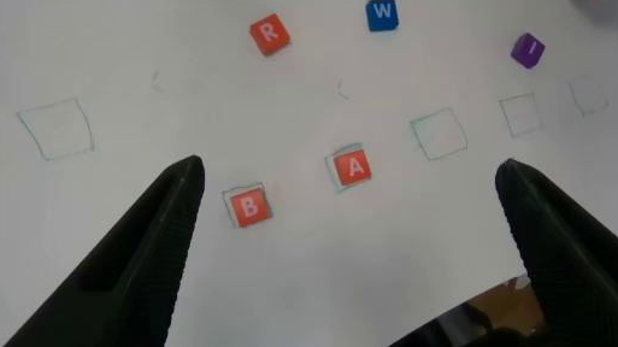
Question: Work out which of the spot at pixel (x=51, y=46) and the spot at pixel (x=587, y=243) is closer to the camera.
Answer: spot at pixel (x=587, y=243)

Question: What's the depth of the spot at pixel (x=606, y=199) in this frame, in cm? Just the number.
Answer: 48.4

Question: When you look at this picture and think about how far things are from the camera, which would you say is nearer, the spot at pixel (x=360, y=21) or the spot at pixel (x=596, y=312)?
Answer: spot at pixel (x=596, y=312)

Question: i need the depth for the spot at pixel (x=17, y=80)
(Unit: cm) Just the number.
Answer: 35.2

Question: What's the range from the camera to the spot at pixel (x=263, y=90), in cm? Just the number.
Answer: 40.0

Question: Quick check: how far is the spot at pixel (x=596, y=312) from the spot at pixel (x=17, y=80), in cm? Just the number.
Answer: 43.7

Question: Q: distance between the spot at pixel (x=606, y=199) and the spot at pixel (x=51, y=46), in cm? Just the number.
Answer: 64.6

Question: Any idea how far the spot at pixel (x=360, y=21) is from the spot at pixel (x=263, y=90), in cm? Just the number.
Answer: 13.8

